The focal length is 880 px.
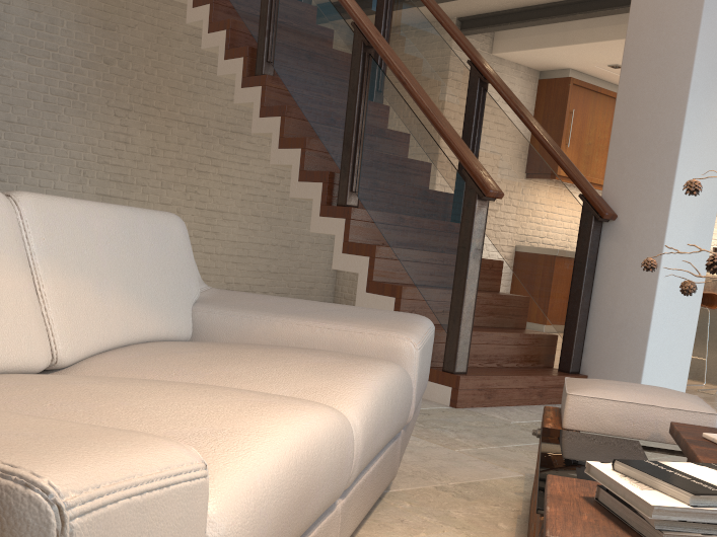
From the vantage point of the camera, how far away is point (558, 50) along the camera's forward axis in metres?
9.03

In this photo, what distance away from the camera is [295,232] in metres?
10.2

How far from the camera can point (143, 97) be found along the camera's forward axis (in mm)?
8993

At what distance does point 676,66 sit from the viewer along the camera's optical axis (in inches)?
181

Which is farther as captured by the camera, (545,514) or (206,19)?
(206,19)

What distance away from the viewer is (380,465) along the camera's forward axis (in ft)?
7.49

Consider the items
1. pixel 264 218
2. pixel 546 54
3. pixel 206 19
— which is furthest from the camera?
pixel 264 218

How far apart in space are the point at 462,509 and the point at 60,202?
1351 mm

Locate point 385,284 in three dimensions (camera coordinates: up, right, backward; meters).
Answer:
(-0.09, 0.15, -4.71)

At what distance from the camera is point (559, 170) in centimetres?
975

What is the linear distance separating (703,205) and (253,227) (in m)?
5.91

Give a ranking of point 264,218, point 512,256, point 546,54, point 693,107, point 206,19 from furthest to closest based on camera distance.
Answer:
point 264,218 > point 546,54 > point 206,19 > point 512,256 > point 693,107

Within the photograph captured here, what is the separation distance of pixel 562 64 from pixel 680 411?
7862 mm

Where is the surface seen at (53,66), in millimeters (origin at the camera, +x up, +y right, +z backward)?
(1758, -2703, -8469)

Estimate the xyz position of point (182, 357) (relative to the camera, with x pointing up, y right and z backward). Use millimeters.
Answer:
(-209, -413, -2095)

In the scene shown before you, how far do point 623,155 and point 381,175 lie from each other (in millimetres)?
1291

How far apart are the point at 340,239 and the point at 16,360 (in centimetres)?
332

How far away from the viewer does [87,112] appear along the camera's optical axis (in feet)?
28.5

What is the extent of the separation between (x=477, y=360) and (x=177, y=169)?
5.41 metres

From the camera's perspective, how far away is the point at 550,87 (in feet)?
32.6

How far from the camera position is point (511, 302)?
5.12m

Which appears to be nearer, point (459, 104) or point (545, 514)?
point (545, 514)
